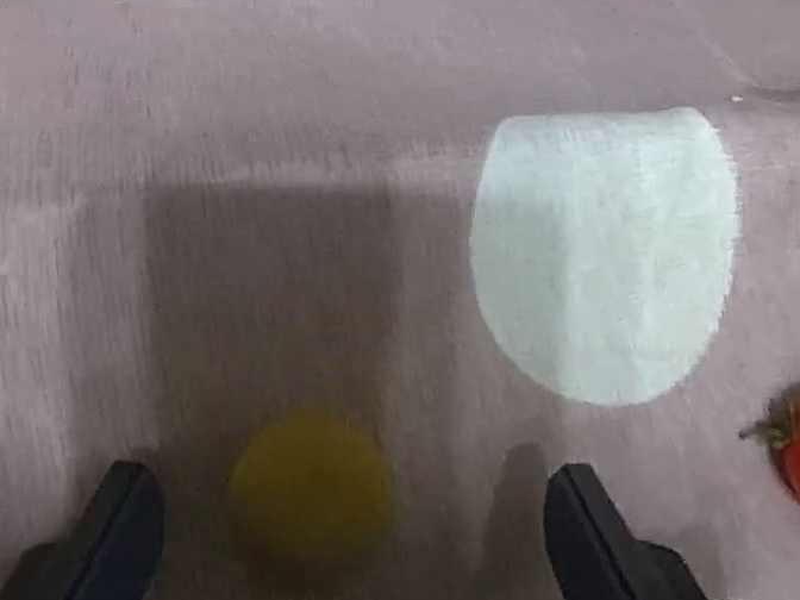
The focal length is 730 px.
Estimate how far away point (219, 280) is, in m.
0.122
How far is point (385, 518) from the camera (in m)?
0.107
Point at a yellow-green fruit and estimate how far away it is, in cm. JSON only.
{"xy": [312, 488], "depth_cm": 10.6}
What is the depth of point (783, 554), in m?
0.127
